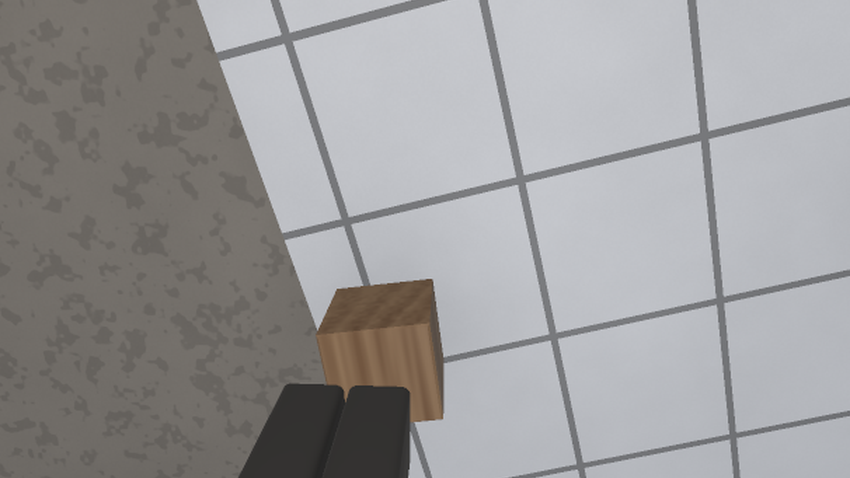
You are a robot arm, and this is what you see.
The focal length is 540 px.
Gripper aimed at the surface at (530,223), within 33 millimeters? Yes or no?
no

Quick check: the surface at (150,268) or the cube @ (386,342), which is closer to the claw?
cube @ (386,342)

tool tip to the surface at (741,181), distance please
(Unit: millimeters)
143

